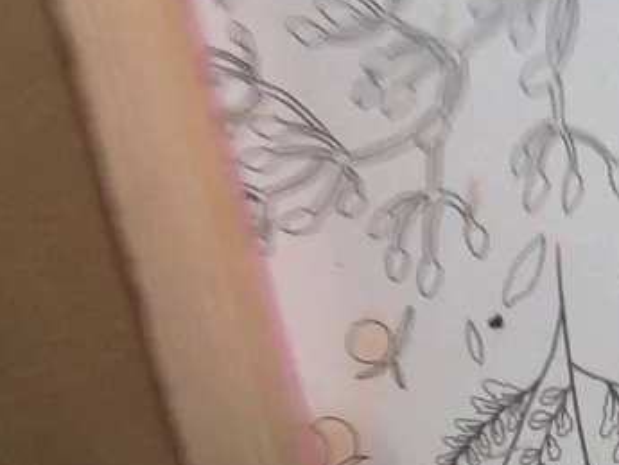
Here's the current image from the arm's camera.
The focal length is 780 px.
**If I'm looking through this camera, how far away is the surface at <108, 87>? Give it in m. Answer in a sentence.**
From the viewpoint of this photo, the surface at <108, 87> is 0.106 m away.

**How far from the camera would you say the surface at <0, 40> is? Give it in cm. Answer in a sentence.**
The range from the camera to the surface at <0, 40> is 11.5 cm.

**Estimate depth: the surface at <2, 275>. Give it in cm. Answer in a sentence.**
The surface at <2, 275> sits 11.4 cm from the camera.

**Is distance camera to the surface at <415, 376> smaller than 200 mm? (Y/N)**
Y

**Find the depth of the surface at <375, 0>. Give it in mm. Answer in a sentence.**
From the viewpoint of this photo, the surface at <375, 0> is 121 mm away.

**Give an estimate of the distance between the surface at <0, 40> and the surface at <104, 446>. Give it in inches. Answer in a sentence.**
The distance of the surface at <0, 40> from the surface at <104, 446> is about 2.4 in.

